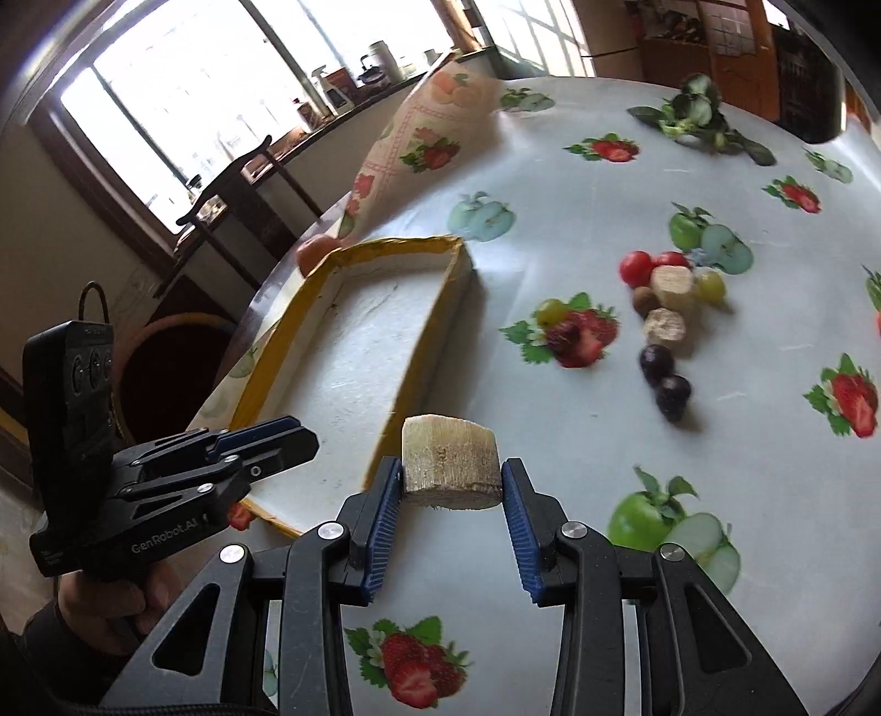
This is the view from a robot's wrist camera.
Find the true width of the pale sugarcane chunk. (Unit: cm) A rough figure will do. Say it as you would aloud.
four centimetres
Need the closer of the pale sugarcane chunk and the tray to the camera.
the pale sugarcane chunk
